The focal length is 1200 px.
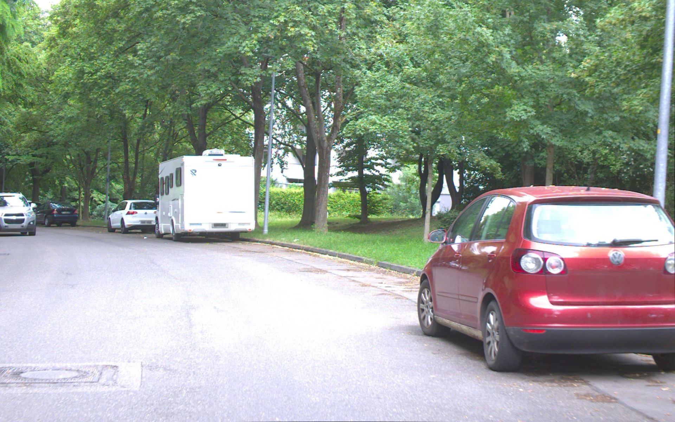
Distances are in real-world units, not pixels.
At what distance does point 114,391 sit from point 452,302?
417 centimetres

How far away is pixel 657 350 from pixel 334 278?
39.2 feet

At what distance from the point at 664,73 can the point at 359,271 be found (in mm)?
9388

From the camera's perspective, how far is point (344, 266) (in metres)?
25.0

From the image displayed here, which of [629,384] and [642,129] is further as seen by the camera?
[642,129]

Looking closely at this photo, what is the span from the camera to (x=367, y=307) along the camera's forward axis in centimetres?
1590

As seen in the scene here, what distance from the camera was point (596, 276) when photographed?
9.47 m

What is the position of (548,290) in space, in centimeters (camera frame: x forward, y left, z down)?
(957, -170, 66)

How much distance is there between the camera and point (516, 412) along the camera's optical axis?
826 cm

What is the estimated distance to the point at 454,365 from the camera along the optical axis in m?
10.4

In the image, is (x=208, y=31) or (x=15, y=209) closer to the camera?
(x=208, y=31)

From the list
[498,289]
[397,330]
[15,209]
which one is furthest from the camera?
[15,209]

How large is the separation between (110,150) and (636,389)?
64.7 meters

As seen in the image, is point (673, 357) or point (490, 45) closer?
point (673, 357)

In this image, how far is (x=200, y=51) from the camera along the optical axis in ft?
123

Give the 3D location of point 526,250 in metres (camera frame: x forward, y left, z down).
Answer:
(9.79, -1.55, 0.36)

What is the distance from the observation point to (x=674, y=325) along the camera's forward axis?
960 cm

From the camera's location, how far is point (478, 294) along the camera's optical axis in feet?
35.6

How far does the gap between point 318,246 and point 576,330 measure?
2297 cm

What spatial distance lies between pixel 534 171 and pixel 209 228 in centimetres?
1267

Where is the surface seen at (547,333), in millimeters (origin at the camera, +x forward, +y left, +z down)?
(9547, -1683, 999)

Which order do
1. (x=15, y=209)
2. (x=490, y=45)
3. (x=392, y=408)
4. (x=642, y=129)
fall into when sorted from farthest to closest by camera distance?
(x=15, y=209) > (x=642, y=129) > (x=490, y=45) > (x=392, y=408)

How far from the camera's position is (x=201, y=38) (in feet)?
125
